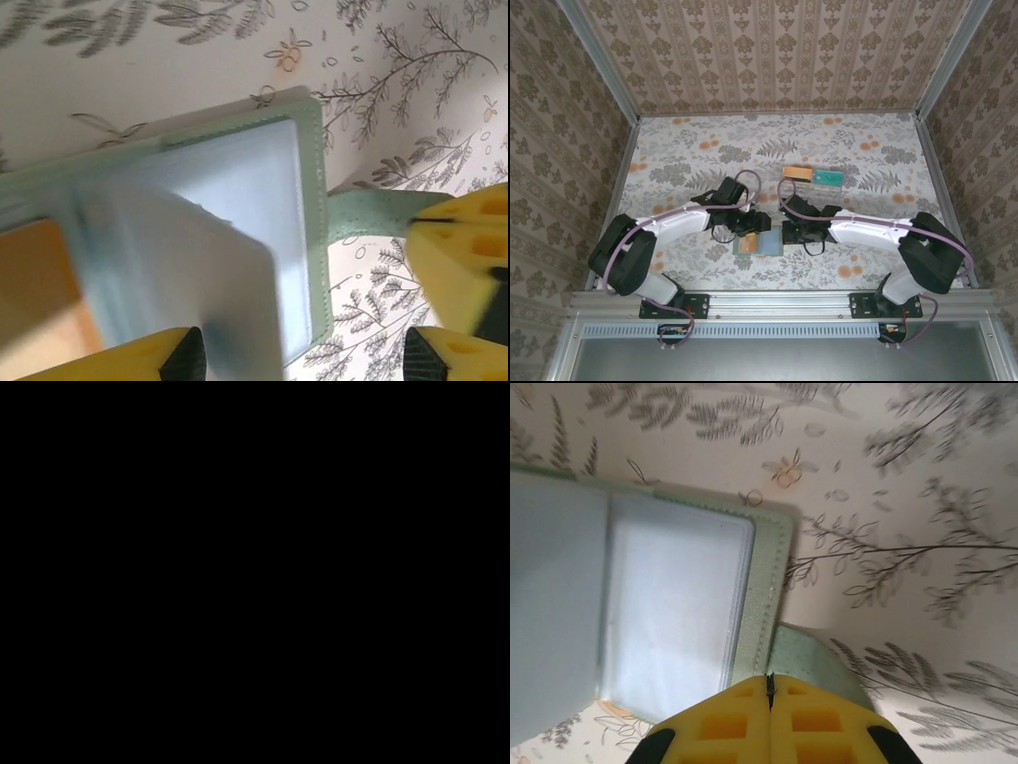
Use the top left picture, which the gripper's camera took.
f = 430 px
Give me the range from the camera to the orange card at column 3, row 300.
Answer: 0.093 meters.
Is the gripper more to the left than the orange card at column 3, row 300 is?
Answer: No.
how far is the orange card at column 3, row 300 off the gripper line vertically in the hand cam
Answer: 0.009 meters up.
